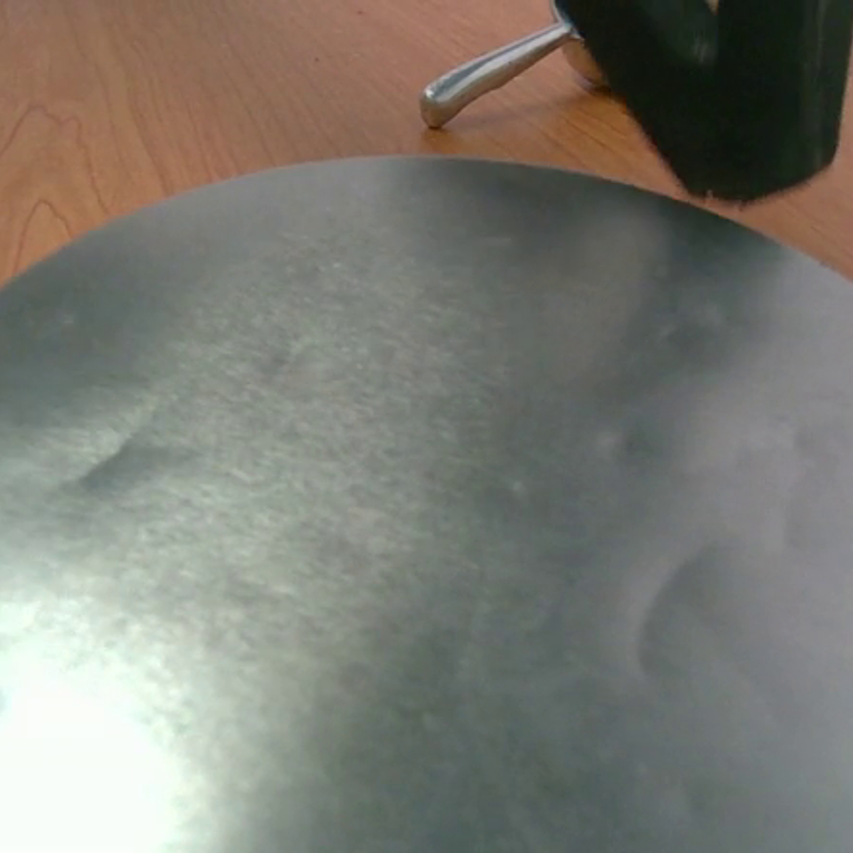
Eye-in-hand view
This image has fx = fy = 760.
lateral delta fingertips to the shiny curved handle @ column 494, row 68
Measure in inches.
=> Should be 0.5 in to the right.
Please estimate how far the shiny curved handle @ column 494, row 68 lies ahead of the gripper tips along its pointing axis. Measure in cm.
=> 23.1 cm or so.
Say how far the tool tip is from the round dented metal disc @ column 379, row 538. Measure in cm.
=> About 5.8 cm from the round dented metal disc @ column 379, row 538.
